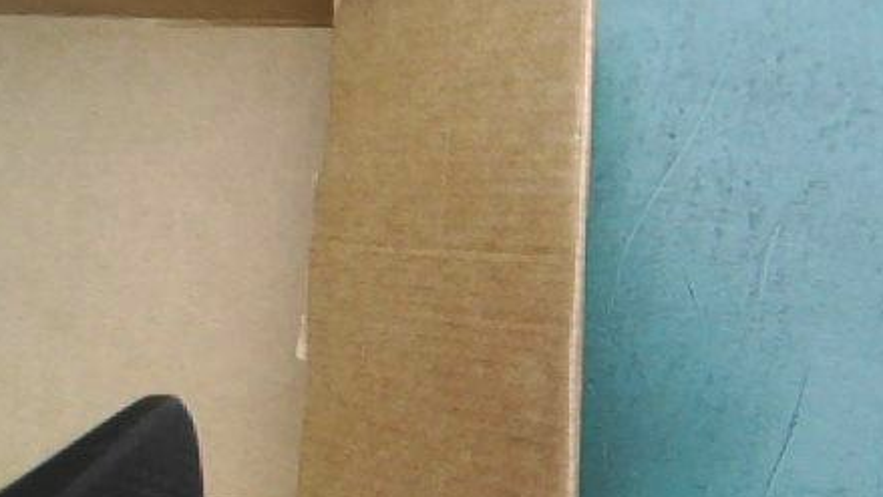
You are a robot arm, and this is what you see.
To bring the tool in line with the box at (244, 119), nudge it left.
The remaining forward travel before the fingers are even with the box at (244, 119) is 24.5 cm.
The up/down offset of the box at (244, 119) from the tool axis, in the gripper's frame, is 2.6 cm down.
